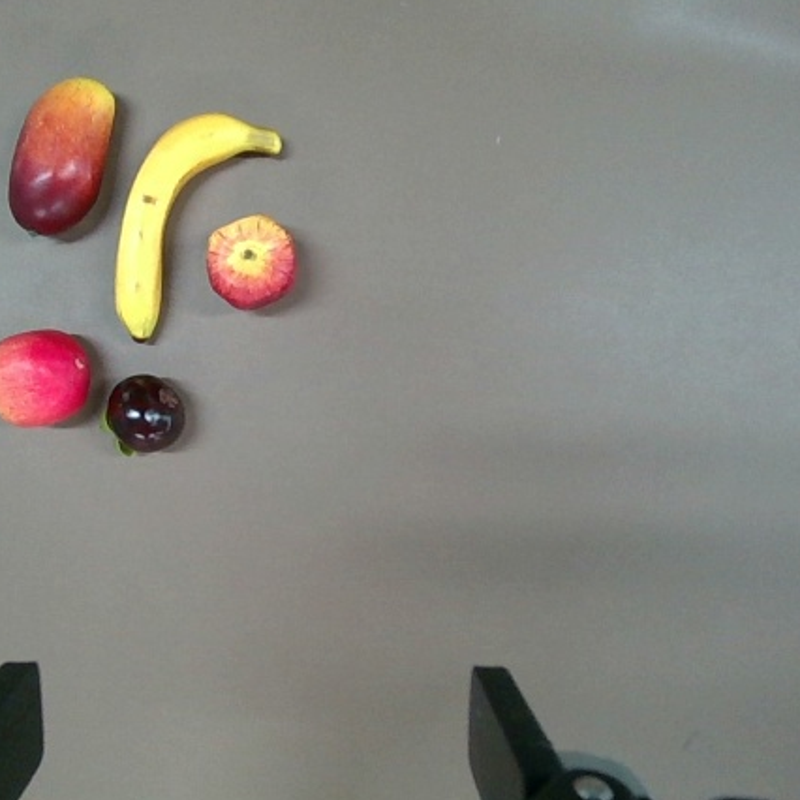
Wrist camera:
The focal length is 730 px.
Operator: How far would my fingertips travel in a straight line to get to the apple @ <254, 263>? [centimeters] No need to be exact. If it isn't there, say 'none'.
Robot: That's about 40 centimeters.
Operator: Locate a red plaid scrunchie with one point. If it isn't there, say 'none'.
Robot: none
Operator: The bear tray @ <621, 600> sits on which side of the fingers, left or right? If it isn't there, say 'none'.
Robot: none
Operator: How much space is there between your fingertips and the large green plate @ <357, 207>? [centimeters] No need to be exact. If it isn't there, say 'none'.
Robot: none
